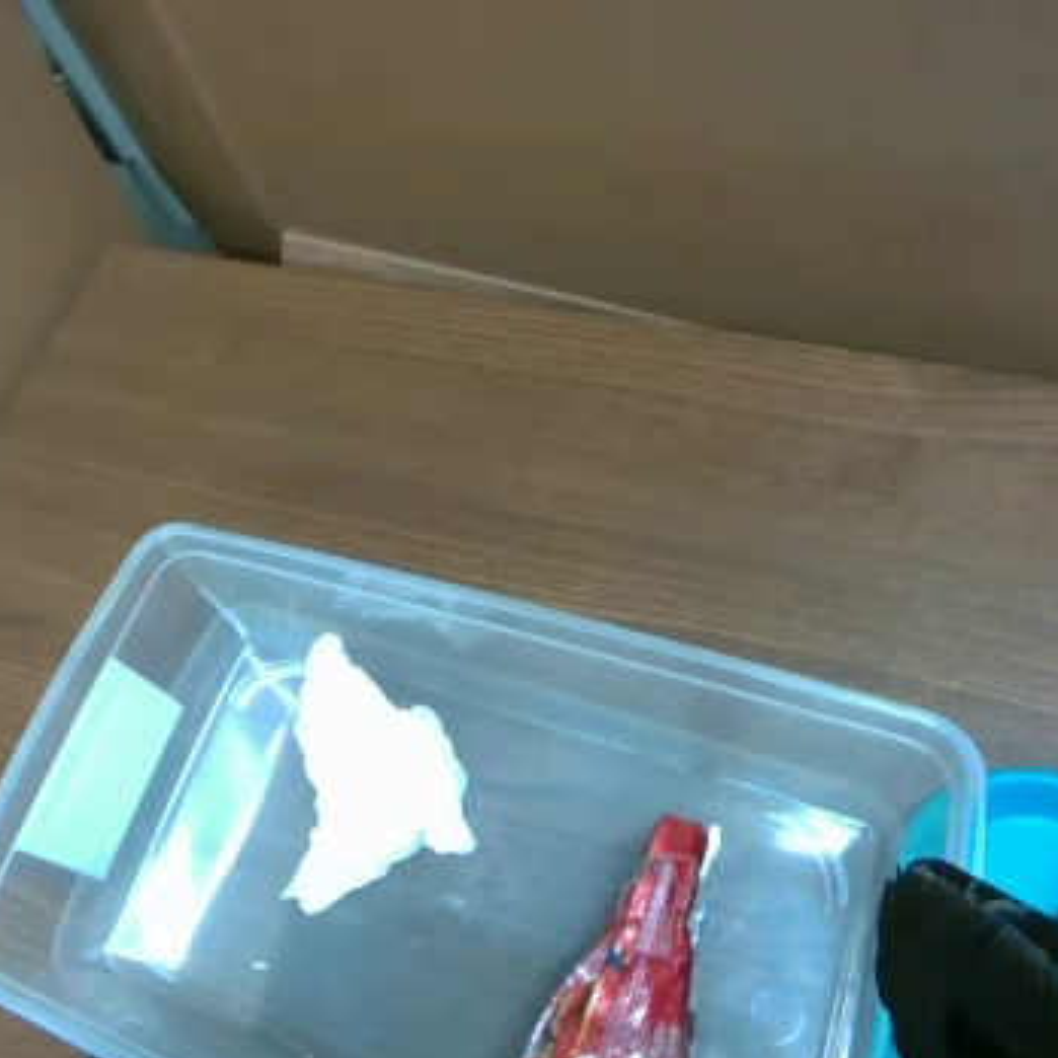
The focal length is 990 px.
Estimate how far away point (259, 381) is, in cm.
58.2
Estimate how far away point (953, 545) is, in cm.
43.4
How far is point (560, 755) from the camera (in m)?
0.428
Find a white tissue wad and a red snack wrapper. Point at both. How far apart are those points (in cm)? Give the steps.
White tissue wad: pixel (381, 761), depth ≈ 39.3 cm
Red snack wrapper: pixel (609, 1047), depth ≈ 34.4 cm
Offset across the image ≈ 12.1 cm
Depth offset = 39.3 − 34.4 = 4.9 cm
Total distance = √(offset across the image² + depth offset²) = √(12.1² + 4.9²) = 13.1 cm
